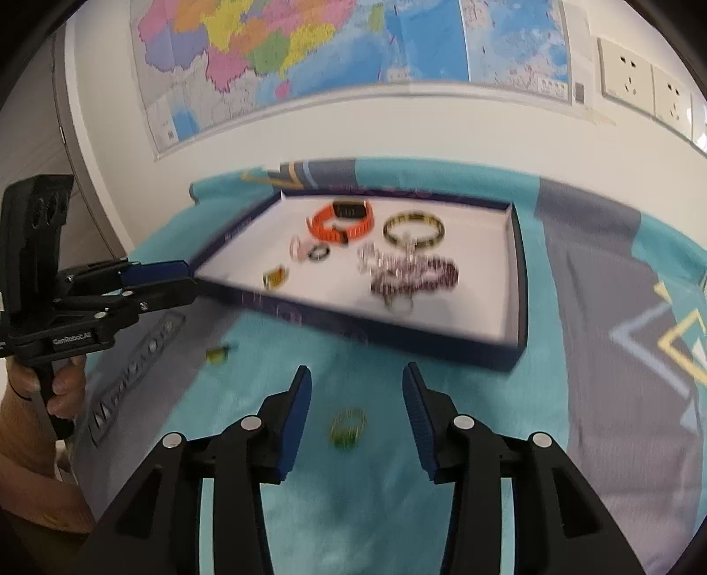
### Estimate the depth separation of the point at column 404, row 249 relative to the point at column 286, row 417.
~16.5 centimetres

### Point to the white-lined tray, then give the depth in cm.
column 464, row 309, 18.7 centimetres

